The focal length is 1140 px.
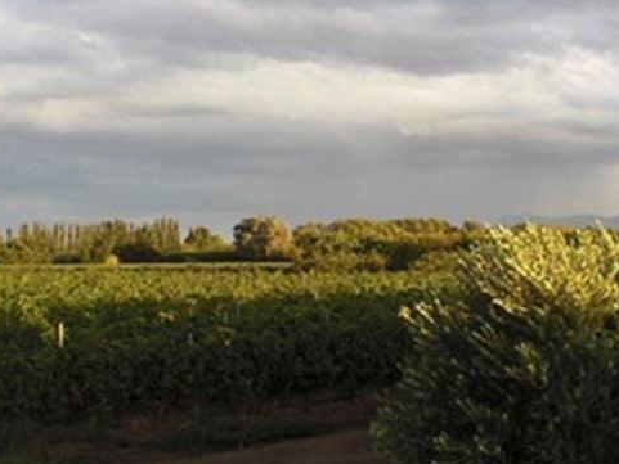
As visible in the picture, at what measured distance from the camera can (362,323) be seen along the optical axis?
19921mm

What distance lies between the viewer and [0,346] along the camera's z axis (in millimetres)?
16595

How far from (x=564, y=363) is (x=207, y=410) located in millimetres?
9836

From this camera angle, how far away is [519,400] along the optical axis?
893cm

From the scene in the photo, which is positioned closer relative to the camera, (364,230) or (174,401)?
(174,401)

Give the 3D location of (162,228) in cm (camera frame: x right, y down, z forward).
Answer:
(-683, -18, 5287)

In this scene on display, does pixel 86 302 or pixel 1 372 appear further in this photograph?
pixel 86 302

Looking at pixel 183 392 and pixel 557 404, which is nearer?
pixel 557 404

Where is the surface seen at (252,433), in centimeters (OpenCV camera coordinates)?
(-77, 274, 1555)

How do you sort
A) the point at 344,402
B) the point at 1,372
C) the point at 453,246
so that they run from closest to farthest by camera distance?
the point at 1,372 < the point at 344,402 < the point at 453,246

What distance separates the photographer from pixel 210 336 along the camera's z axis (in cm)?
1795

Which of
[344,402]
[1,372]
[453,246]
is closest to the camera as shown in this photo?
[1,372]

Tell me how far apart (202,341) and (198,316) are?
29.4 inches

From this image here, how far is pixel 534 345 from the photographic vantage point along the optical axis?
29.5ft

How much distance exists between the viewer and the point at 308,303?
20.1m

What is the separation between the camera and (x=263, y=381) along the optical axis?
18.4 metres

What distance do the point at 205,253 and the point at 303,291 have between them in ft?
87.7

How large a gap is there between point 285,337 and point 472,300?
31.5 ft

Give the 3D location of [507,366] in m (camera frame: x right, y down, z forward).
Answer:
(1.52, 1.03, 8.82)

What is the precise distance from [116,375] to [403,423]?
28.4 ft

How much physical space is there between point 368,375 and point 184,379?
3.69 metres

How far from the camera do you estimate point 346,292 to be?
2174cm

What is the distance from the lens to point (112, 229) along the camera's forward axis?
174 feet
